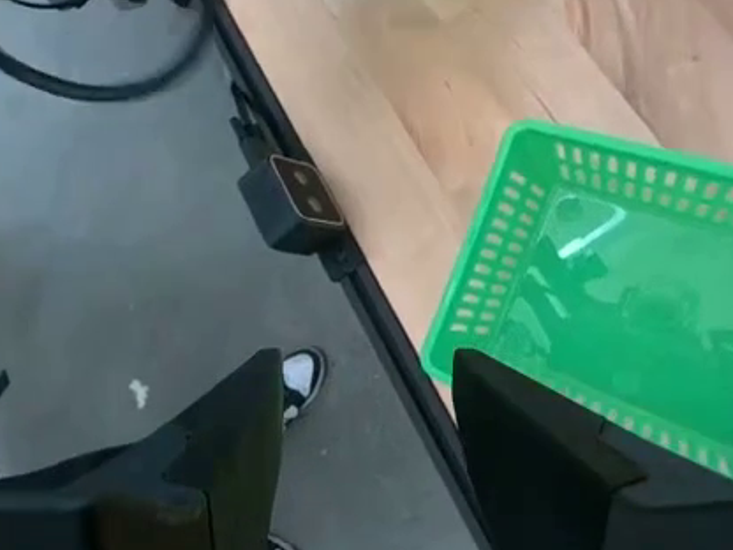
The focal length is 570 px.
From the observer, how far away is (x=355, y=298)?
32.7cm

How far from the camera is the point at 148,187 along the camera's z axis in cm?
149.9

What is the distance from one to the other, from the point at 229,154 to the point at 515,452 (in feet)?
4.543

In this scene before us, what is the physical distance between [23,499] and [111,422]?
167.1cm

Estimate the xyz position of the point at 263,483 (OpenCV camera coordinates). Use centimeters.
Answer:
(-1.5, 3.1, 8.3)

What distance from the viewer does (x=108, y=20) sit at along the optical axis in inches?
63.32

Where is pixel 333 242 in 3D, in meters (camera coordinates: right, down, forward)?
(-0.019, -0.018, 0.323)

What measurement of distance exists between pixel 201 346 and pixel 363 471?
0.505 meters

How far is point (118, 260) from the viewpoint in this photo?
153.6 centimetres

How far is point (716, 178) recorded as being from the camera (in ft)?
0.685

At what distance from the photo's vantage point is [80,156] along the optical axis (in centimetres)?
163.4

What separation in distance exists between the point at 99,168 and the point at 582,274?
160.8 centimetres

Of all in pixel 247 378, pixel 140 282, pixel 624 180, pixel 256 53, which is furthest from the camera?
pixel 140 282

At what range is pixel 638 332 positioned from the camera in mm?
264

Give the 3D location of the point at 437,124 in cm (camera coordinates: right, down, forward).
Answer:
(3.8, -8.1, 31.1)

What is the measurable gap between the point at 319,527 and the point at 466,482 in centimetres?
103.6

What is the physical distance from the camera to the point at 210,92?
1.421 m

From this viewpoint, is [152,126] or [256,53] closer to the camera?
[256,53]

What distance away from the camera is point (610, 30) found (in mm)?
277

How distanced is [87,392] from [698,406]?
1634 mm

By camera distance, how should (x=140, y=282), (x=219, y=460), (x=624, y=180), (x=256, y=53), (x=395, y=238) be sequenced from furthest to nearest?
(x=140, y=282) → (x=256, y=53) → (x=395, y=238) → (x=624, y=180) → (x=219, y=460)

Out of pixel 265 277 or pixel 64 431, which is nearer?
pixel 265 277

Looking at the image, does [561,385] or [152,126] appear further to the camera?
[152,126]
